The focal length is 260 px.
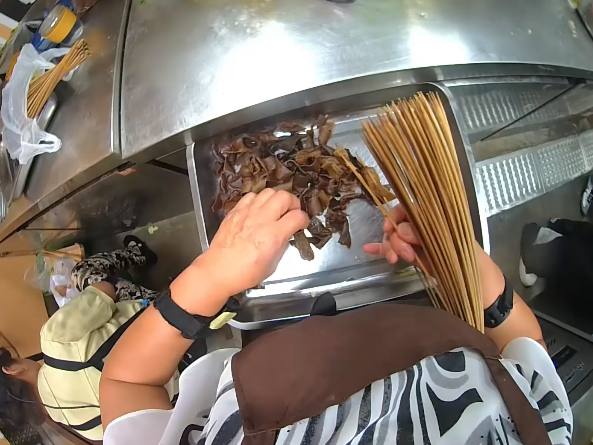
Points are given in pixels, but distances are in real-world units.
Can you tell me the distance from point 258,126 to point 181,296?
254mm

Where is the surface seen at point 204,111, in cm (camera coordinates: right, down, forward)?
(-11.1, -13.5, 28.7)

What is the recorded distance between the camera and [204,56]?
11.21 inches

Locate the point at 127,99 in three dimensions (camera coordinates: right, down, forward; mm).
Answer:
(-254, -184, 306)

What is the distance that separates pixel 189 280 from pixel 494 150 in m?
1.272

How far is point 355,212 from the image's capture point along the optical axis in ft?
1.182

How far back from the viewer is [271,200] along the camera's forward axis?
0.281 metres

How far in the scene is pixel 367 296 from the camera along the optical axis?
1.137 feet

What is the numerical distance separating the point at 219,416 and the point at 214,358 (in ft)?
0.381

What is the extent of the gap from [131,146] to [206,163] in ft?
0.376

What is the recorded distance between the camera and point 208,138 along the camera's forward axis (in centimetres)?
36.9

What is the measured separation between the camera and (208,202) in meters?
0.354

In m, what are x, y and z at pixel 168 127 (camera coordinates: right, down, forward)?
(-0.163, -0.121, 0.292)

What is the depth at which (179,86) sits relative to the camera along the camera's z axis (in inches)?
11.47

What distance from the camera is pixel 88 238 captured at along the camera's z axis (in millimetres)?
1120

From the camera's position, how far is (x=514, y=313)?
0.231 m

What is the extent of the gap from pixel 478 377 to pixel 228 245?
0.274m
